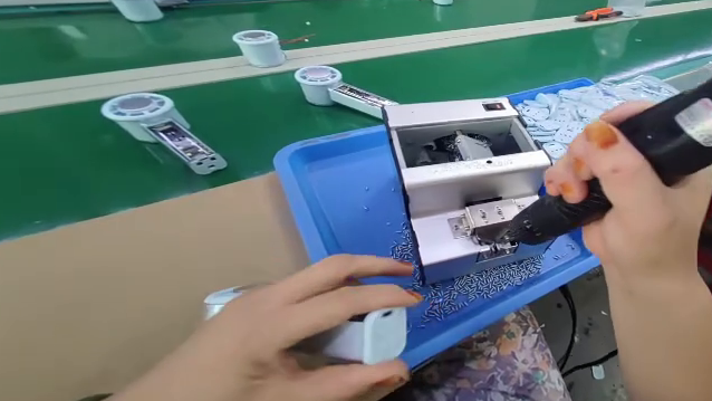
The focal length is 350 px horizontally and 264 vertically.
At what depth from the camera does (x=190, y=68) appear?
0.644 metres

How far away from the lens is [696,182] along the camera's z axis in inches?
4.72

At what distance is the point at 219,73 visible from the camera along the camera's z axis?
0.633 m

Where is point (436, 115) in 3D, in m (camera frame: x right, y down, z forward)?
(0.062, -0.099, 0.318)

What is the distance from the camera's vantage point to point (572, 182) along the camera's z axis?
15.4 cm

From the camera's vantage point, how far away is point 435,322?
34.5cm

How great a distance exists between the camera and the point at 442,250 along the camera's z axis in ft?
1.013

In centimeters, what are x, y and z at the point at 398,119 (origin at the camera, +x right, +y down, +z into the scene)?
(3.0, -9.3, 32.4)

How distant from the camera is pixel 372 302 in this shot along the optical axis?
246 millimetres

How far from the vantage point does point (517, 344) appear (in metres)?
0.446

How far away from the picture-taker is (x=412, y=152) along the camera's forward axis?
355 mm

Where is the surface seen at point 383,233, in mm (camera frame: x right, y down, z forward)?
(28, 47, 418)
